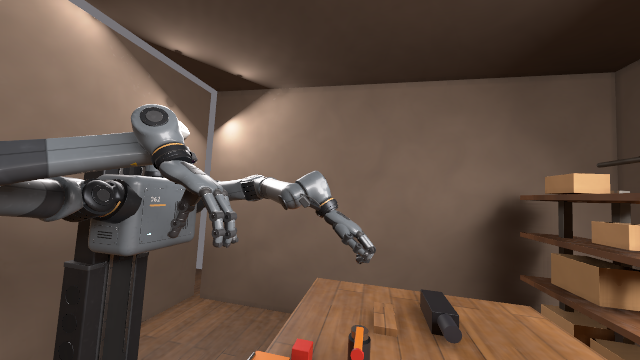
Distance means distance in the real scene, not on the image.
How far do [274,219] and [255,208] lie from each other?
0.25 metres

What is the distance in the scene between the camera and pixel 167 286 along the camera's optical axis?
238.6 cm

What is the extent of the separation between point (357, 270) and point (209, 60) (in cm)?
241.7

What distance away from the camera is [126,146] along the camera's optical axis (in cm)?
45.5

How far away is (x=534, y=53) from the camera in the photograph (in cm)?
181.3

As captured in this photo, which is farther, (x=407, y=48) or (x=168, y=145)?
(x=407, y=48)

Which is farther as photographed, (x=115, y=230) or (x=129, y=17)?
(x=129, y=17)

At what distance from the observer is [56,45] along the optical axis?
4.898 feet

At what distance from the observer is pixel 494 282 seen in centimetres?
207.1

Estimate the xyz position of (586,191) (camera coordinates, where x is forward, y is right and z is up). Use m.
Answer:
(1.433, 1.609, -0.069)

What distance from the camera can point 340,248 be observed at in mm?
2382

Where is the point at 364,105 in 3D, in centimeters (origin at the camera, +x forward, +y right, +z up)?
(244.0, 45.8, 76.6)

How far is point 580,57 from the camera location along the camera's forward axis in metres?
1.83

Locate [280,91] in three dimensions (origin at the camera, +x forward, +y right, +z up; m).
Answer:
(2.659, -0.443, 0.992)

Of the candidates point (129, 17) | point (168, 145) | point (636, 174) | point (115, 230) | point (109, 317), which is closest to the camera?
point (168, 145)

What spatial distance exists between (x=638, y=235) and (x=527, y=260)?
1.04 meters

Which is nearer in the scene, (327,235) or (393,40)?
(393,40)

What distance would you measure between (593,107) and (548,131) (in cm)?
38.2

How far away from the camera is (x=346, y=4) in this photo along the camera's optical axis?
1450 mm

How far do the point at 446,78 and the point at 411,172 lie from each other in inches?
37.21

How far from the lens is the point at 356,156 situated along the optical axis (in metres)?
2.42

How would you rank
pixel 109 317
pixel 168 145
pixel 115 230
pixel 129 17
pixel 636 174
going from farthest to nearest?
pixel 636 174 > pixel 129 17 > pixel 109 317 > pixel 115 230 > pixel 168 145

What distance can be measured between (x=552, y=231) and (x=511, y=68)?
1.43 m
